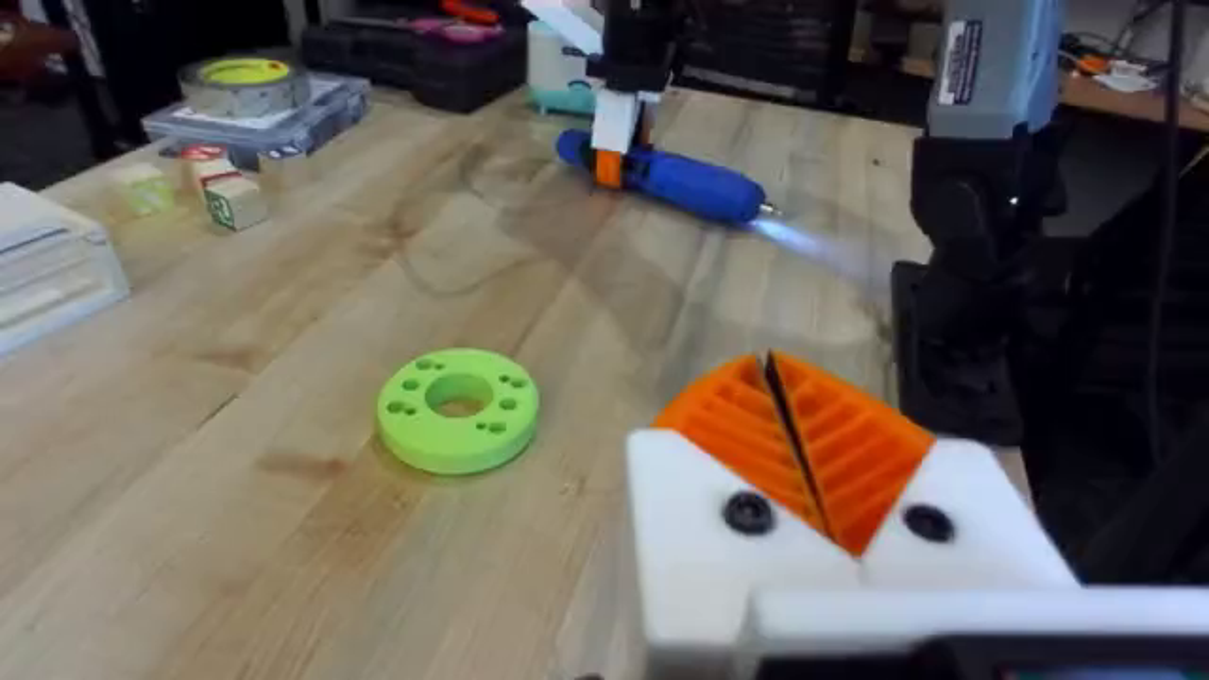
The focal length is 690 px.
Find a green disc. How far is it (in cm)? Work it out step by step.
Location: (459, 397)
Endpoints: (376, 410), (537, 410)
Apparent size = 537 - 376 = 161 px
Actual size ≈ 8.6 cm
Distance from the camera = focal length · actual size / apparent size = 690 · 8.6 / 161 = 36.9 cm
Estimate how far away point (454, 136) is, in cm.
73.3
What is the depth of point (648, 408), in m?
0.416
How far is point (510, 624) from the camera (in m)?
0.299
